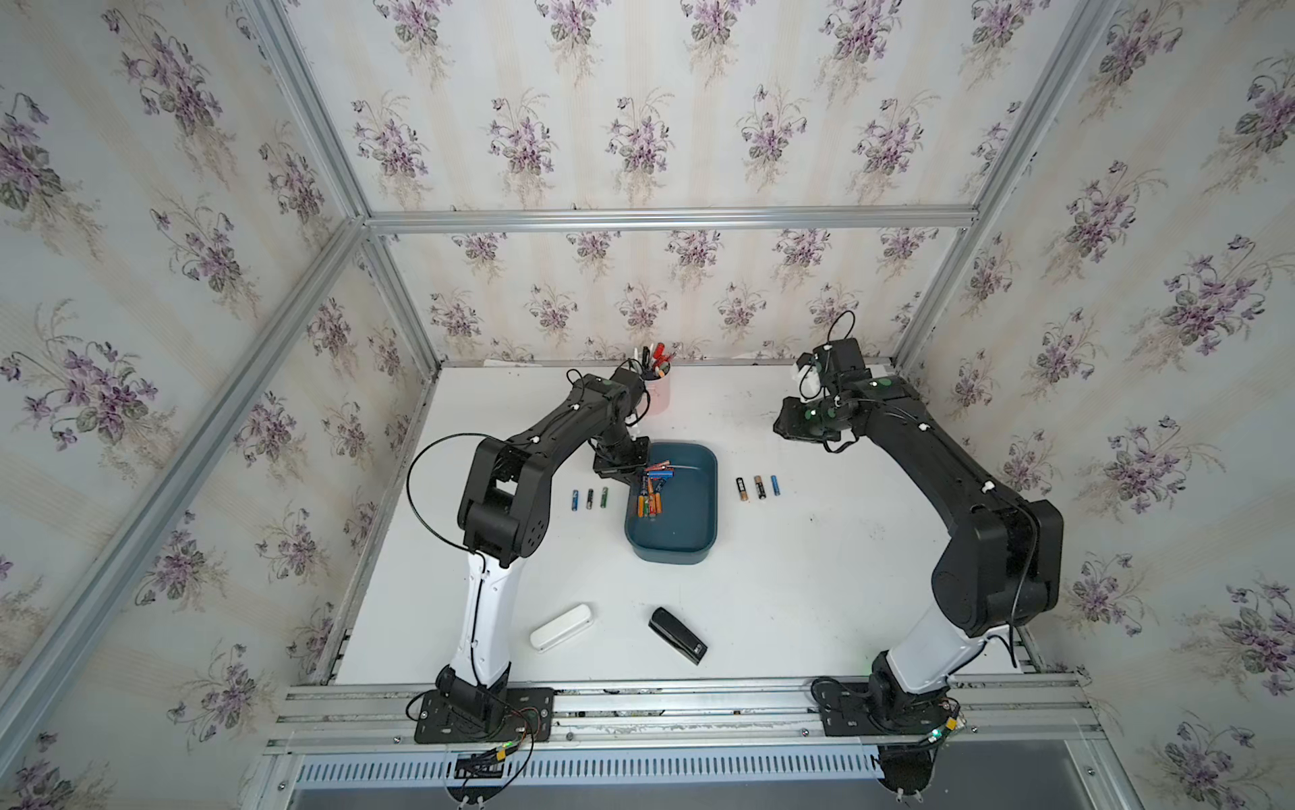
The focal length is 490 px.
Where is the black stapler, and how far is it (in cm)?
(684, 643), 78.6 cm
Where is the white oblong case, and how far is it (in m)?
(545, 635), 0.793 m
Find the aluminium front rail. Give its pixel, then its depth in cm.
(1047, 712), 75.5 cm
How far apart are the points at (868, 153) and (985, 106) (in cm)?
18.8
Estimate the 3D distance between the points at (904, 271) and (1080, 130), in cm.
36.0
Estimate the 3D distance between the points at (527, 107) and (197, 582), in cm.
84.7
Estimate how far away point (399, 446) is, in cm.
112.2
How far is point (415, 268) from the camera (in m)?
1.059
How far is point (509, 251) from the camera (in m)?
1.041
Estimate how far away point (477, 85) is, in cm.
81.2
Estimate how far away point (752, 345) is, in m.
1.245
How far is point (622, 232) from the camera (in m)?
1.023
